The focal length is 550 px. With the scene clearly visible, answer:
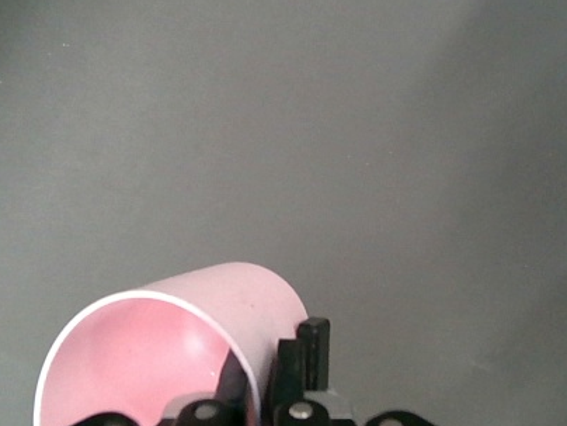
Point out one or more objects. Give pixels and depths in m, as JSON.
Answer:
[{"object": "cup", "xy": [176, 362], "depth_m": 0.223}]

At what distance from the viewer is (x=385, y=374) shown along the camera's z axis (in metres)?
0.690

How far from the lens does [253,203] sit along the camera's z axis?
23.91 inches

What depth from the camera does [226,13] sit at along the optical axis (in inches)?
20.83

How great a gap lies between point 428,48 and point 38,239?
1.590 ft

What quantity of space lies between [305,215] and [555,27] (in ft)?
1.046

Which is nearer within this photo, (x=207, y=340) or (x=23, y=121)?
(x=207, y=340)

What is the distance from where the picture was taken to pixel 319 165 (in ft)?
1.925

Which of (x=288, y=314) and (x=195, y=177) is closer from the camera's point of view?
(x=288, y=314)

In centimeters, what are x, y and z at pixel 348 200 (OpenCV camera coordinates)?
(7.2, -1.4, 60.1)

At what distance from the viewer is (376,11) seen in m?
0.522

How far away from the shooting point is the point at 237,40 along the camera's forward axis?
0.538m

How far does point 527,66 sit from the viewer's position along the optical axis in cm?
53.6

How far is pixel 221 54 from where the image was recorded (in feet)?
1.788

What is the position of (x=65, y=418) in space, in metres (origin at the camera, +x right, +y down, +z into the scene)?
(-0.071, 0.067, 0.181)

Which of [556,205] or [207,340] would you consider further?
[556,205]

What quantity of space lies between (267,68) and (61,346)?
1.384 ft

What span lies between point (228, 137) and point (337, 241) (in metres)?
0.170
